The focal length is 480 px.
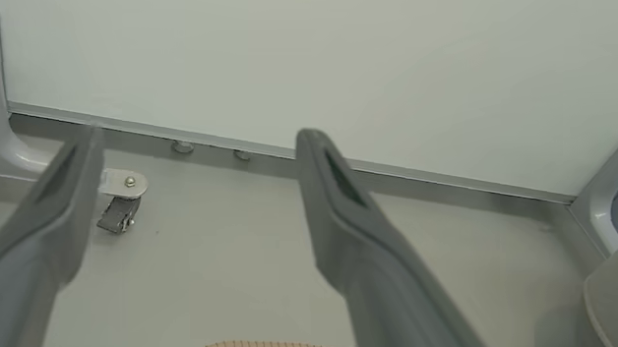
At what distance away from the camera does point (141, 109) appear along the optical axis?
67.6 cm

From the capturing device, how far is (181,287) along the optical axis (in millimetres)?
618

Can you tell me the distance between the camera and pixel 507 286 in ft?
2.709

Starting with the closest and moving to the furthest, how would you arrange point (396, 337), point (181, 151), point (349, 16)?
point (396, 337) < point (349, 16) < point (181, 151)

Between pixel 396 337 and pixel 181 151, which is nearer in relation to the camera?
pixel 396 337

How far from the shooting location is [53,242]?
0.241 feet

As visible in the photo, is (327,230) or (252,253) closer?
(327,230)

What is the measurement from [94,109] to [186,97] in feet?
0.465

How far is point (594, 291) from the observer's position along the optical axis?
2.199 feet

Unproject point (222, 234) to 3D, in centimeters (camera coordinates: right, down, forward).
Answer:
(-12.4, 8.9, 70.6)

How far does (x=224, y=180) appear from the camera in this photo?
2.588ft

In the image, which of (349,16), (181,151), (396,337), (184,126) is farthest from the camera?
(181,151)

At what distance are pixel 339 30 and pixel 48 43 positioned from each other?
392 millimetres

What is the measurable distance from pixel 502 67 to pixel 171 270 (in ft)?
1.736

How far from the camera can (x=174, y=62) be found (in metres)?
0.629

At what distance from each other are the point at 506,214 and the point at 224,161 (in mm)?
508

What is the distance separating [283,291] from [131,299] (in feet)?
0.668

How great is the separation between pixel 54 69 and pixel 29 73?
40 millimetres

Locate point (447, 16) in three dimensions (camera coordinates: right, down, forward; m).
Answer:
(0.175, -0.204, 0.652)

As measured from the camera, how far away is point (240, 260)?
0.684 metres

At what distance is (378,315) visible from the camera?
7.5 cm

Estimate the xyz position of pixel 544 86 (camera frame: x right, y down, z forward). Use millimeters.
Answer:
(325, -126, 756)
